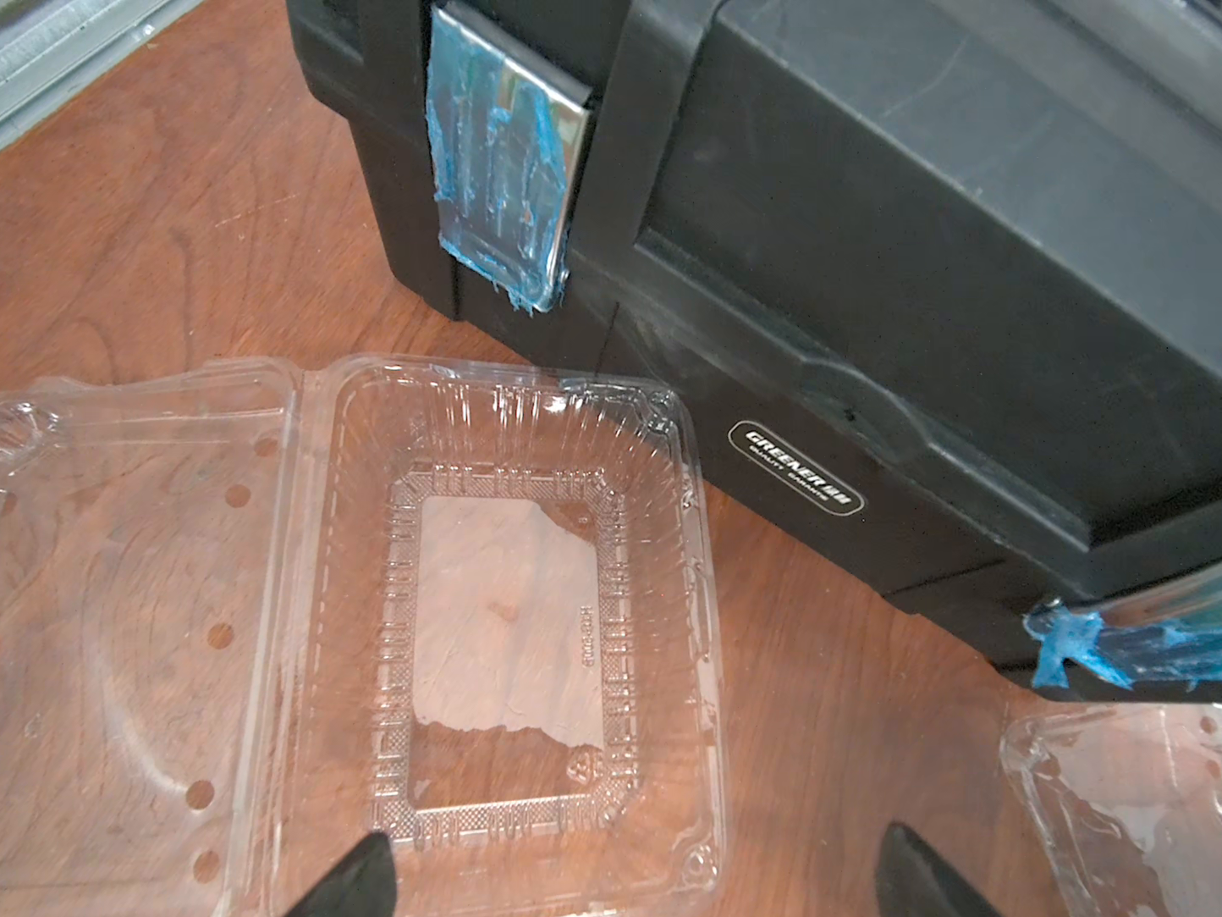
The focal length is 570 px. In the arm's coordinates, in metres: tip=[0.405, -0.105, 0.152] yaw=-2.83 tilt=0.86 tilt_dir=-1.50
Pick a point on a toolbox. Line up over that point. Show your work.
Toolbox: pixel (985, 307)
Going straight down, the gripper lands at: (550, 783)
Offset right in the image ~ 0.082 m
Offset up in the image ~ 0.107 m
Image right, in the arm's axes = (cos(yaw), sin(yaw)) = (cos(-2.83), sin(-2.83)) = (-0.952, -0.307)
Image up, in the arm's axes = (-sin(yaw), cos(yaw)) = (0.307, -0.952)
Move = offset right * image right + offset up * image up = 0.082 * (-0.952, -0.307) + 0.107 * (0.307, -0.952) = (-0.045, -0.127) m
New position = tip + move = (0.405, -0.105) + (-0.045, -0.127) = (0.360, -0.232) m
Length of the move = sqrt((-0.045)**2 + (-0.127)**2) = 0.135 m
Lined up before the move (within 0.02 m)? 0.135 >= 0.02, so no
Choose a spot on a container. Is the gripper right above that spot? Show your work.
Container: pixel (1213, 861)
Going straight down, the gripper lands at: (550, 783)
Offset right in the image ~ 0.329 m
Offset up in the image ~ -0.039 m
Image right, in the arm's axes = (cos(yaw), sin(yaw)) = (cos(-2.83), sin(-2.83)) = (-0.952, -0.307)
Image up, in the arm's axes = (-sin(yaw), cos(yaw)) = (0.307, -0.952)
Move = offset right * image right + offset up * image up = 0.329 * (-0.952, -0.307) + (-0.039) * (0.307, -0.952) = (-0.325, -0.064) m
New position = tip + move = (0.405, -0.105) + (-0.325, -0.064) = (0.080, -0.169) m
Length of the move = sqrt((-0.325)**2 + (-0.064)**2) = 0.331 m
Lined up (within 0.02 m)? 0.331 >= 0.02, so no
